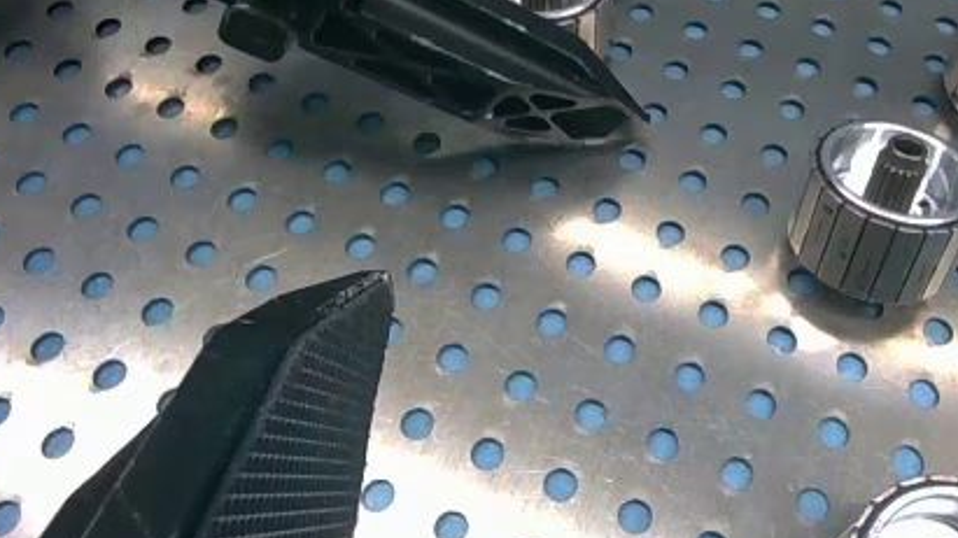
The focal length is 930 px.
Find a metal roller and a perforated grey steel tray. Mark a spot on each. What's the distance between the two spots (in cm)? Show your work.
Metal roller: pixel (891, 196), depth ≈ 19.5 cm
Perforated grey steel tray: pixel (632, 418), depth ≈ 18.8 cm
Gap in the image plane ≈ 7.1 cm
Depth gap = 19.5 - 18.8 = 0.7 cm
Straight-line distance = √(gap in the image plane² + depth gap²) = √(7.1² + 0.7²) = 7.1 cm
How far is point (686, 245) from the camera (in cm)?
21.3
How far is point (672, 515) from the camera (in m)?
0.177
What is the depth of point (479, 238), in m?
0.210
